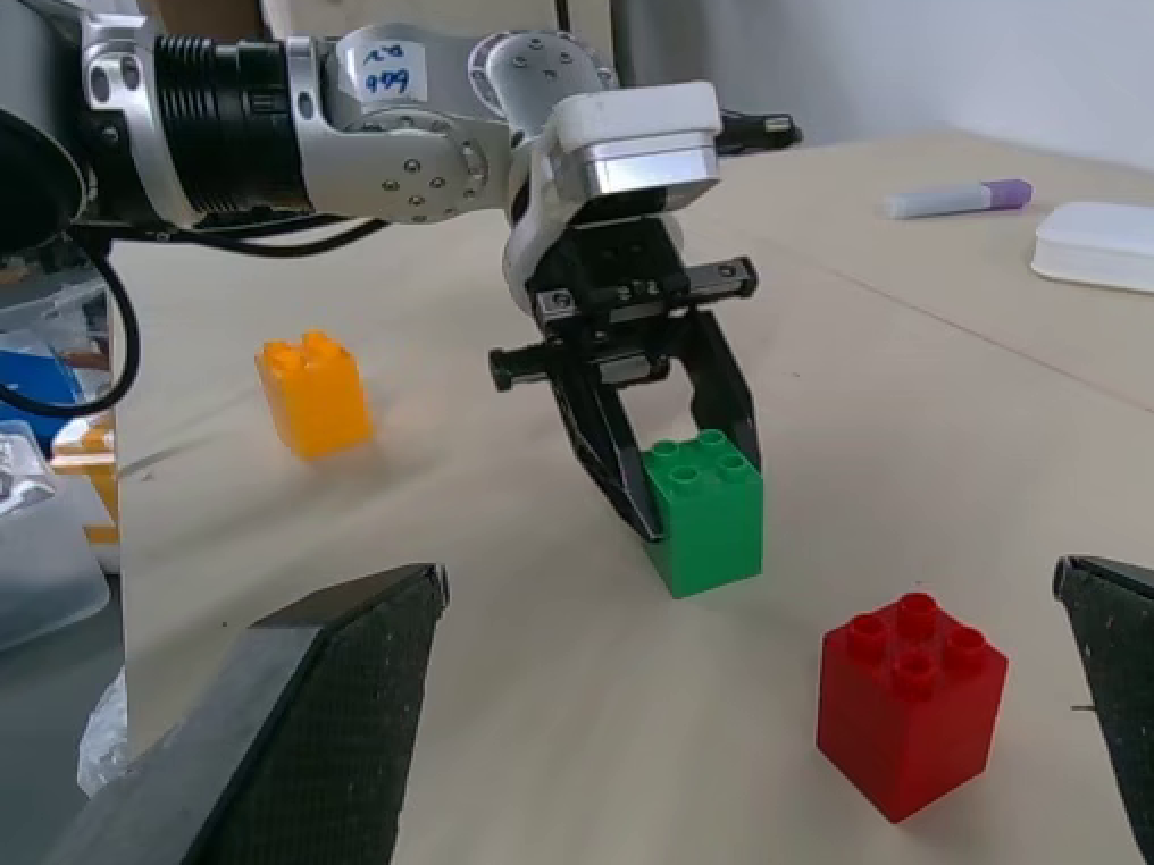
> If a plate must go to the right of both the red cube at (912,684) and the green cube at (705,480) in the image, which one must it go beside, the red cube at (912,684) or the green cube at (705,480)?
the red cube
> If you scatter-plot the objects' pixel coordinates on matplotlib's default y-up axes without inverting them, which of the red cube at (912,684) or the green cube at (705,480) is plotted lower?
the green cube
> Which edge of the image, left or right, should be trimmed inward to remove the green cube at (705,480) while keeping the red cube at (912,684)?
left
